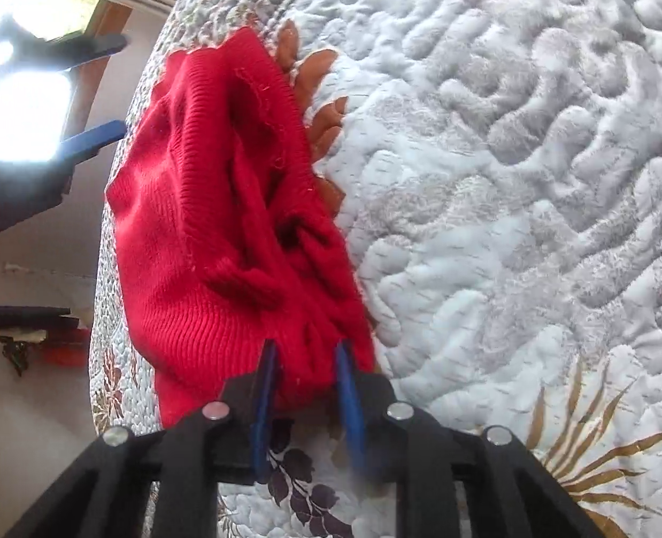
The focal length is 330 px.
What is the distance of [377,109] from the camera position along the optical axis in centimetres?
11.5

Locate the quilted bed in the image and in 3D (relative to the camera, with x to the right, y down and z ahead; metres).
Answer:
(545, 187), at (0.065, -0.024, 0.081)

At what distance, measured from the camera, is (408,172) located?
0.109 metres

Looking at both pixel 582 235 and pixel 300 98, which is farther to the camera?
pixel 300 98

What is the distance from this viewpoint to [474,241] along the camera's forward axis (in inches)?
3.76

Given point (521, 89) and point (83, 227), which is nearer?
point (521, 89)

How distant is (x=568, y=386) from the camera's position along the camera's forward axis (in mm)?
70

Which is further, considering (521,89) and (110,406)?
(110,406)

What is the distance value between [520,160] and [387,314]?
0.216 ft

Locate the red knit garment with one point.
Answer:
[218, 219]

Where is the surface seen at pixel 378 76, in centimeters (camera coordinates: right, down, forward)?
(2.0, -7.7, 11.4)

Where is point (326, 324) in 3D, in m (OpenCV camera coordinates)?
(-0.001, 0.019, 0.113)

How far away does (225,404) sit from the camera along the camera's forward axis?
0.078 meters

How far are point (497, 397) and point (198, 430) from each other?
0.081 metres

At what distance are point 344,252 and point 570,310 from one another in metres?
0.079

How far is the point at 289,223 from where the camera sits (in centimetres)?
12.5

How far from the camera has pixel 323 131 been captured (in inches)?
5.12

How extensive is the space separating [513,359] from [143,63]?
196.8 cm

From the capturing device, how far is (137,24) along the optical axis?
102.8 cm
